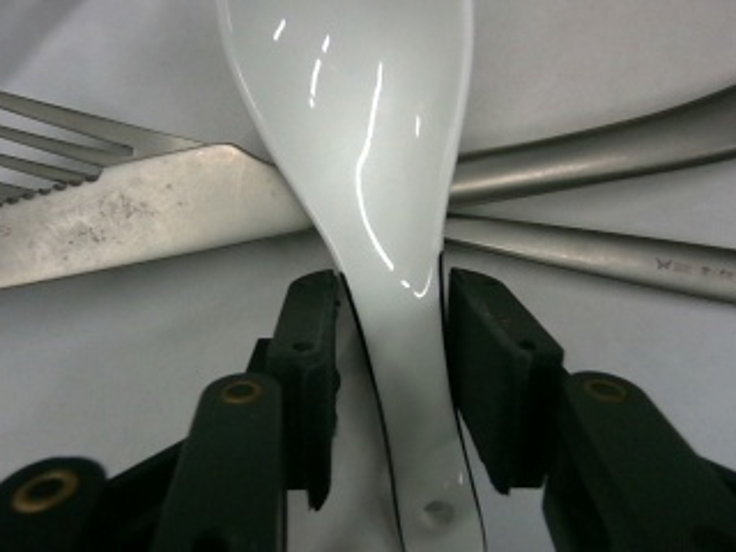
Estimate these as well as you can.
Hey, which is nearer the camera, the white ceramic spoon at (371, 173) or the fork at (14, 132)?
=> the white ceramic spoon
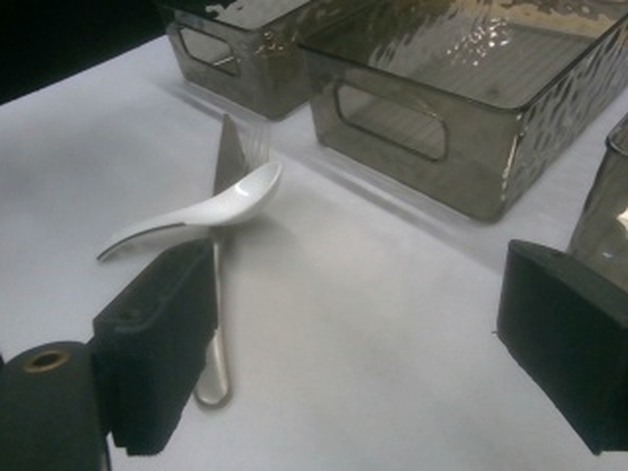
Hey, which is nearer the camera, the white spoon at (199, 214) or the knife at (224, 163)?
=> the white spoon
